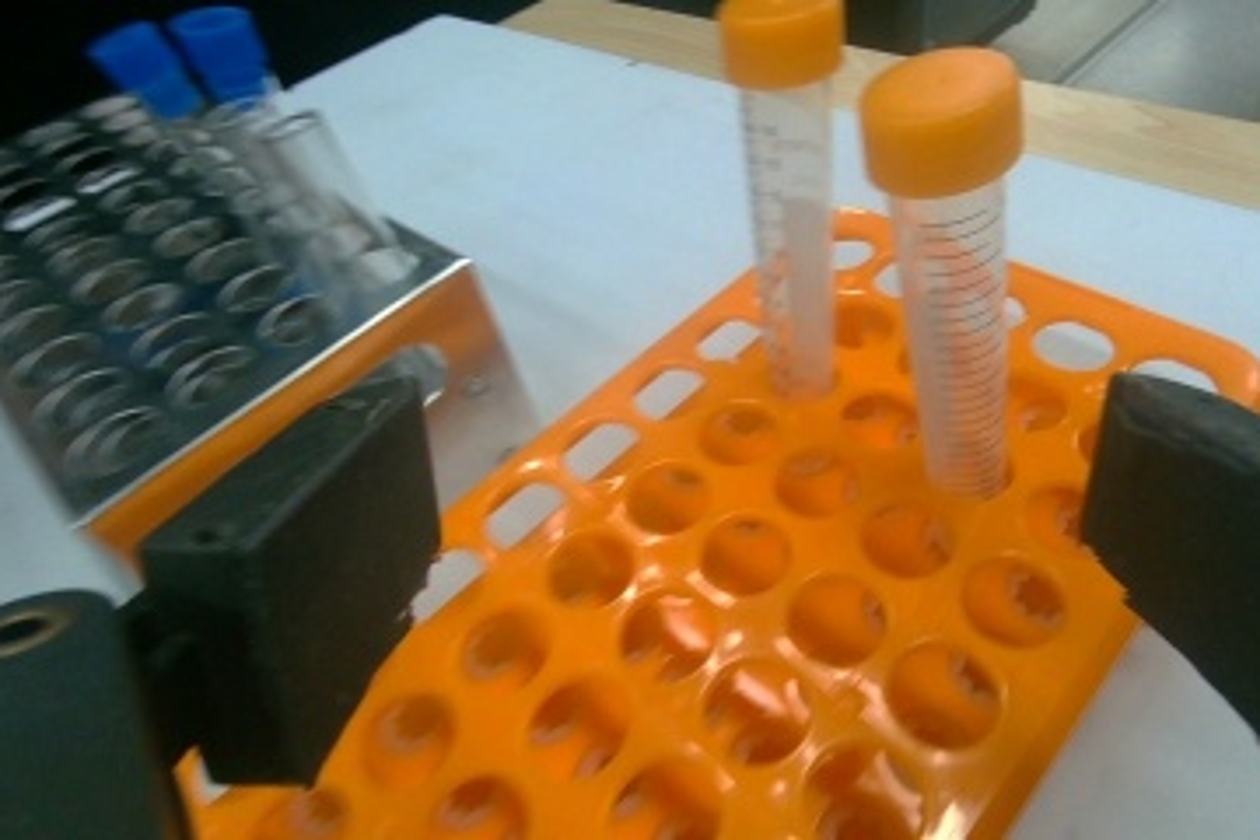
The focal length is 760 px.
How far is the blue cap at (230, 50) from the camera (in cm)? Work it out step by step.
Real size: about 1.5 cm
Endpoints: (195, 66), (256, 39)
Size in the image = sqrt((256 - 195)^2 + (66 - 39)^2) = 67 px
Distance = focal length * real size / size in the image = 760 * 1.5 / 67 = 17.0 cm
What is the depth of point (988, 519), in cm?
14.9
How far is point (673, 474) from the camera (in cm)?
16.9
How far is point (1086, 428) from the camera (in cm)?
16.2
